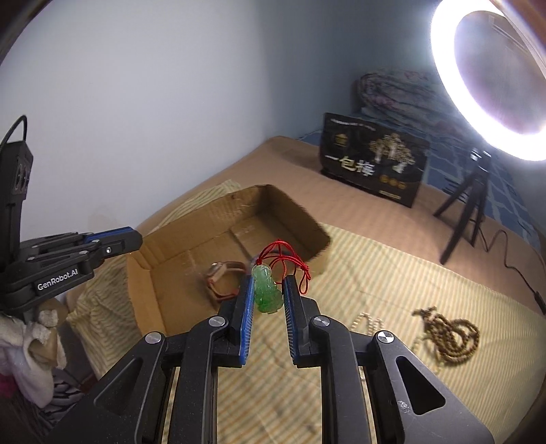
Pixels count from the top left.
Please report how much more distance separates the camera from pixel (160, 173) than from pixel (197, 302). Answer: 14.7 centimetres more distance.
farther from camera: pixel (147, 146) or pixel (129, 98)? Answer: Probably pixel (147, 146).
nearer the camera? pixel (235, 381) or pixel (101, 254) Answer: Should be pixel (101, 254).
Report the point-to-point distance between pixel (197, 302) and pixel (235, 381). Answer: It's about 11.9 centimetres.
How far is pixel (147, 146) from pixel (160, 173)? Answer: I'd say 7.1 centimetres.
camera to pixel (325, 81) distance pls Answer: Somewhere near 68.0 centimetres.
